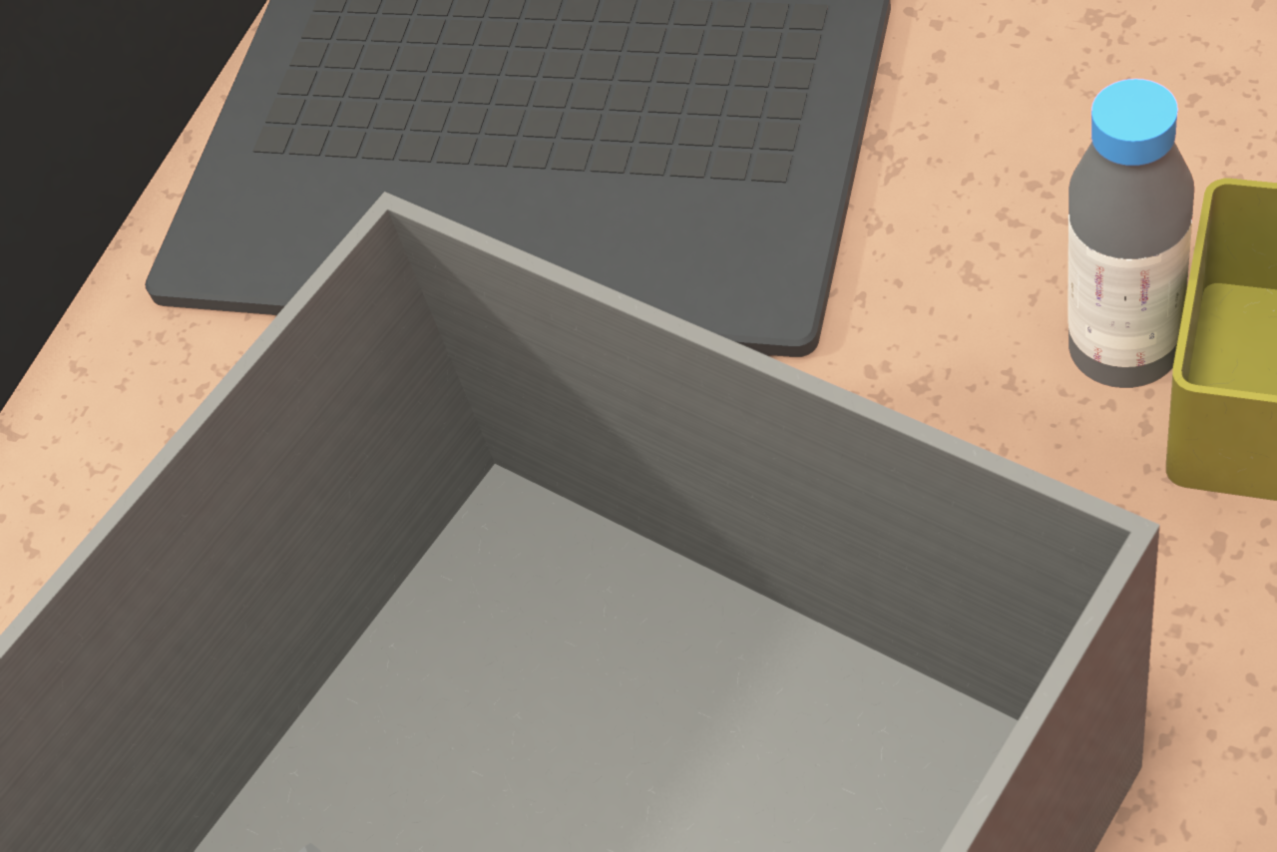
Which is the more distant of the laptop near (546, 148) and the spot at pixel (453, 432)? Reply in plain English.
I think the laptop near (546, 148).

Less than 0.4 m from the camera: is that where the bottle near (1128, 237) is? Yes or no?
no

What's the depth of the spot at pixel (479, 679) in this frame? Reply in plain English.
0.795 m.

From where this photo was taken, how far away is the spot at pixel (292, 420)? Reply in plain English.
Looks like 0.719 m.

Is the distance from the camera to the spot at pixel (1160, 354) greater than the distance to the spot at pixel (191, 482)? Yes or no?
yes

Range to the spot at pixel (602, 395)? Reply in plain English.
About 0.735 m.

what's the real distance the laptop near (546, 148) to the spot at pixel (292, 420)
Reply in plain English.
~0.265 m

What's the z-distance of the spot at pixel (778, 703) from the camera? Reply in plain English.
That's 0.766 m.

